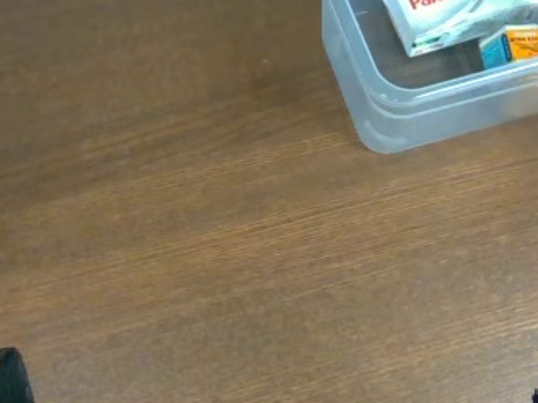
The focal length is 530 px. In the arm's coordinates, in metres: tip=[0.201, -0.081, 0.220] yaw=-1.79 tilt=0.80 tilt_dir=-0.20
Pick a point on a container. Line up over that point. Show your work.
Container: pixel (428, 98)
Going straight down, the gripper lands at: (293, 376)
Gap right in the picture ≈ 0.069 m
Gap up in the picture ≈ 0.139 m
Picture right, in the arm's axes = (cos(yaw), sin(yaw)) = (cos(-1.79), sin(-1.79)) = (-0.217, -0.976)
Picture up, in the arm's axes = (-sin(yaw), cos(yaw)) = (0.976, -0.217)
Move = gap right × picture right + gap up × picture up = 0.069 × (-0.217, -0.976) + 0.139 × (0.976, -0.217) = (0.121, -0.098) m
New position = tip + move = (0.201, -0.081) + (0.121, -0.098) = (0.322, -0.179) m
Length of the move = √(0.121² + (-0.098)²) = 0.156 m
Lined up to begin with (within 0.02 m)? 0.156 ≥ 0.02, so no
